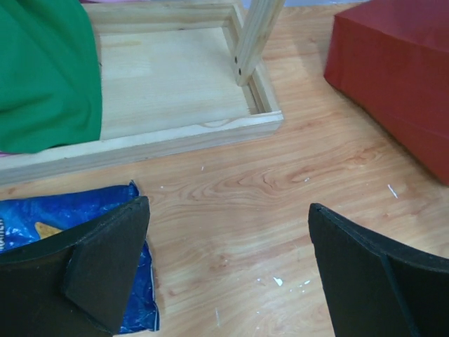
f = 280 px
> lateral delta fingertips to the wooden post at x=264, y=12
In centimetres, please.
Right by 3.7 cm
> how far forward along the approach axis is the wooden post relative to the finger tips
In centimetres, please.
27.8 cm
